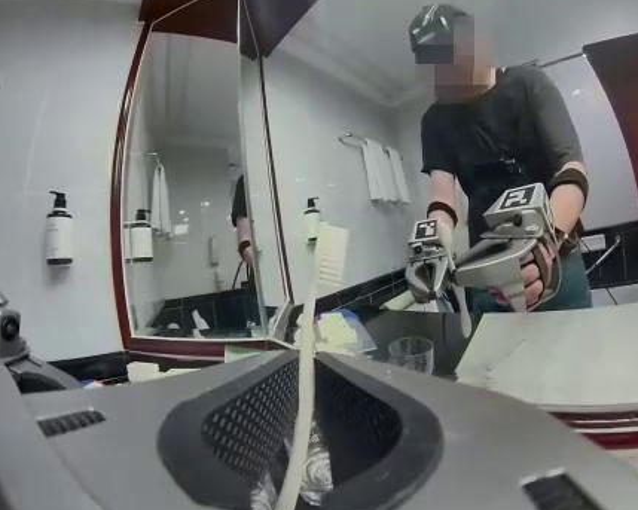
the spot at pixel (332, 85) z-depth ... 1100 millimetres
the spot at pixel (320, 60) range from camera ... 1027 millimetres
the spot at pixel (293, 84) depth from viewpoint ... 905 millimetres
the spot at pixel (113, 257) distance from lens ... 427 millimetres
